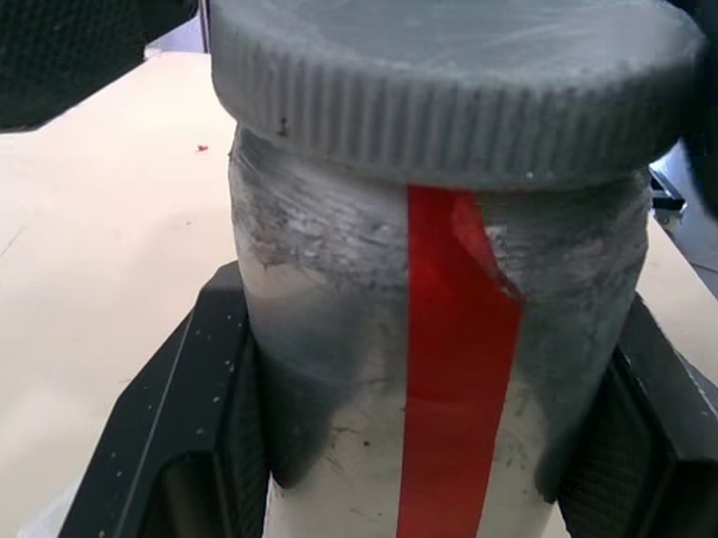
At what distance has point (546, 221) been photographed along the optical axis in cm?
5.4

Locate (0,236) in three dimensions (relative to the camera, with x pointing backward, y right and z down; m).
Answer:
(-0.347, -0.206, -0.019)

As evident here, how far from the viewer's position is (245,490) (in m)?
0.068

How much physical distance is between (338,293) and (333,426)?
0.054 feet

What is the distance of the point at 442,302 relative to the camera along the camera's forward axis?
2.19 inches

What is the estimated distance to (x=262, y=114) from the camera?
5.4cm

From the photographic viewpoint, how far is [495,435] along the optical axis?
0.208 feet

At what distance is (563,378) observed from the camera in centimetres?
6.2

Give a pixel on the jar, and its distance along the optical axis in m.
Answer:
[438, 384], 0.060 m

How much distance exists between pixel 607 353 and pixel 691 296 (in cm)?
30.6

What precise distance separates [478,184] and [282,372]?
30 mm

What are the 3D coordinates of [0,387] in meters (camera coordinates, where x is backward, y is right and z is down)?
(-0.259, -0.152, 0.050)

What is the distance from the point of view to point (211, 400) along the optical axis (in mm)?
63

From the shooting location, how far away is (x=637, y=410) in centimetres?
6.4

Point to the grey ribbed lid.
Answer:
[453,43]

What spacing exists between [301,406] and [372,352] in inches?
0.51

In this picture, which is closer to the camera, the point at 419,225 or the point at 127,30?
the point at 419,225
